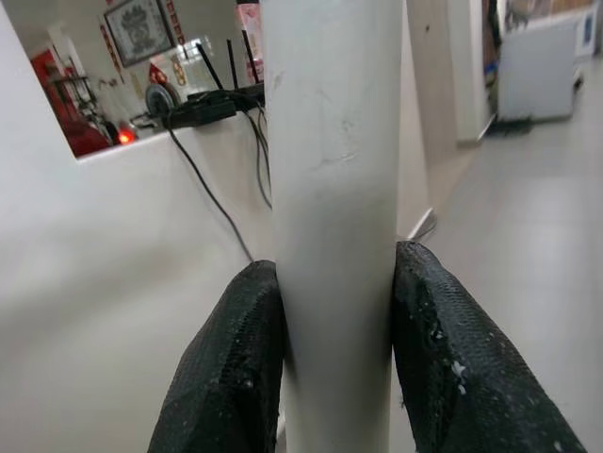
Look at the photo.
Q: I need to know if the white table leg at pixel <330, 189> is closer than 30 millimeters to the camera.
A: no
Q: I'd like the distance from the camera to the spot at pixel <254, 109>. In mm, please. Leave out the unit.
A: 810
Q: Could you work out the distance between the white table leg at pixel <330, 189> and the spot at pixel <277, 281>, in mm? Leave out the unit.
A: 26
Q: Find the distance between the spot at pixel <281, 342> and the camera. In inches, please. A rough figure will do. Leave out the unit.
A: 3
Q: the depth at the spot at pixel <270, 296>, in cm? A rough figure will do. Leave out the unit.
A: 8
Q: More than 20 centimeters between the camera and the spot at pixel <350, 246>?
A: no
